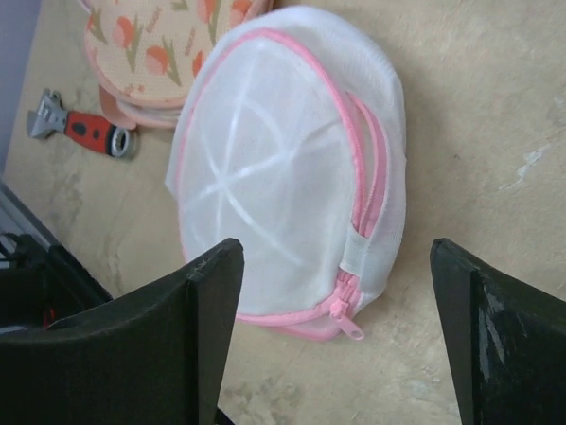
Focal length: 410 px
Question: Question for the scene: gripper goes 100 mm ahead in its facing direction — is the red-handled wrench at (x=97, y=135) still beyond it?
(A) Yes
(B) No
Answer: (A) Yes

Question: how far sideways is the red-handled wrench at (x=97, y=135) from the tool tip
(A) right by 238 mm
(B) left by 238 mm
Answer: (B) left by 238 mm

